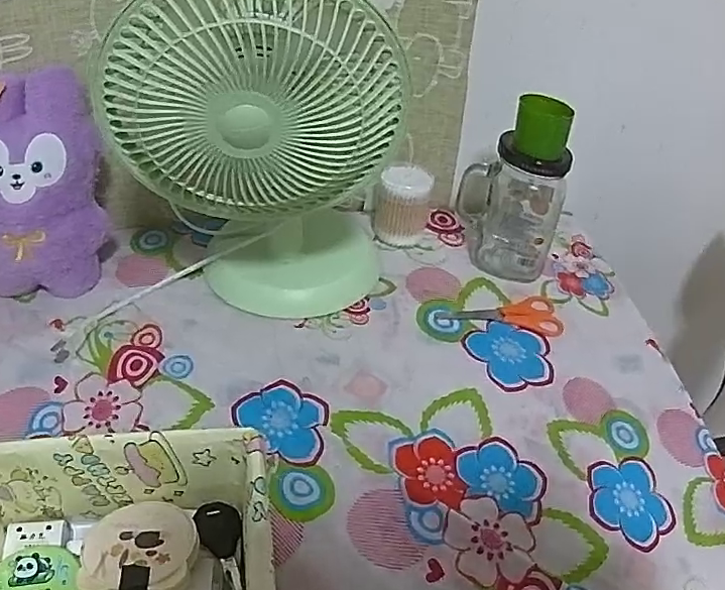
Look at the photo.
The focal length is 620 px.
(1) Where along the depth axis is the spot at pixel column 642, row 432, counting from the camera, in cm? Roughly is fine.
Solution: About 50cm.
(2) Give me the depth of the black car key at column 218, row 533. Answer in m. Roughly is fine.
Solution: About 0.35m.
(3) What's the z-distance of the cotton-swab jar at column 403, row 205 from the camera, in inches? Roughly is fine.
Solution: About 25in.
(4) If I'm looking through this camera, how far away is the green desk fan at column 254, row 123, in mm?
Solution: About 388mm.
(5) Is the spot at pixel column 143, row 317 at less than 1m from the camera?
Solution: Yes.
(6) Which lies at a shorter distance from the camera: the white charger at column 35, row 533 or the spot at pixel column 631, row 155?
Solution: The white charger at column 35, row 533.
